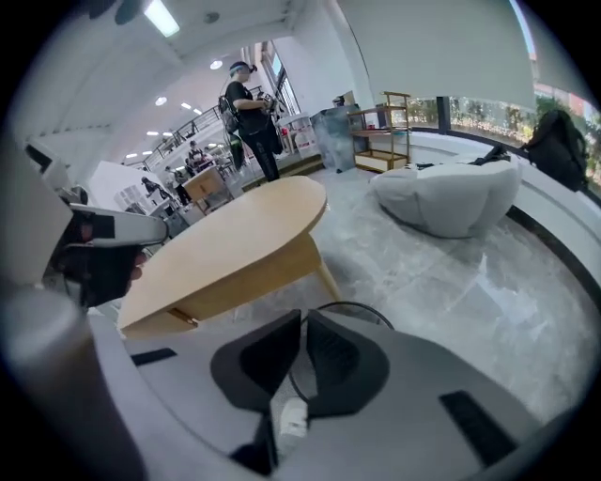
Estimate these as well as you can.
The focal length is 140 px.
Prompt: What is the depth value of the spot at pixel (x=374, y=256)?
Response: Approx. 66.5 cm.

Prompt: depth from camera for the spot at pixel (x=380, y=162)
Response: Approx. 120.0 cm.

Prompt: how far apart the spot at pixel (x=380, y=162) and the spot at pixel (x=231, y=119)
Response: Approx. 155.7 cm.

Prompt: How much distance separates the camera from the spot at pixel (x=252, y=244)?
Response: Approx. 26.4 cm.

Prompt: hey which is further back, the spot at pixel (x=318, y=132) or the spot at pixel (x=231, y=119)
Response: The spot at pixel (x=318, y=132).

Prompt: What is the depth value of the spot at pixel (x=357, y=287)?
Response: Approx. 58.3 cm.

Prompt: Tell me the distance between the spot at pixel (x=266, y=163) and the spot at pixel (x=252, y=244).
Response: Approx. 150.1 cm.

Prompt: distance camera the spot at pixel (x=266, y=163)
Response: Approx. 144.3 cm.

